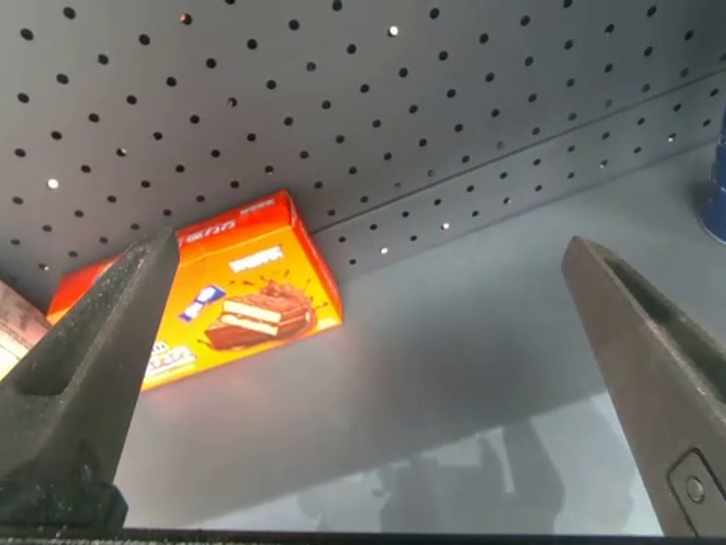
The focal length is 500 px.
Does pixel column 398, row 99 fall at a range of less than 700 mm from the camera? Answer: Yes
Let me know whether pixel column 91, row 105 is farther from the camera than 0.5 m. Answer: No
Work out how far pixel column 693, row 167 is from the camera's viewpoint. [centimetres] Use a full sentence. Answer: Seen from the camera, pixel column 693, row 167 lies at a depth of 38.1 cm.
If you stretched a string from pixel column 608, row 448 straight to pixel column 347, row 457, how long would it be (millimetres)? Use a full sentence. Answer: Pixel column 608, row 448 and pixel column 347, row 457 are 142 mm apart.
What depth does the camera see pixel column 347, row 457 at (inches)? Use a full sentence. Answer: Pixel column 347, row 457 lies at roughly 11.8 in from the camera.
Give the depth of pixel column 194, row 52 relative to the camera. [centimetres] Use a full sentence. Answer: Pixel column 194, row 52 sits 26.6 cm from the camera.
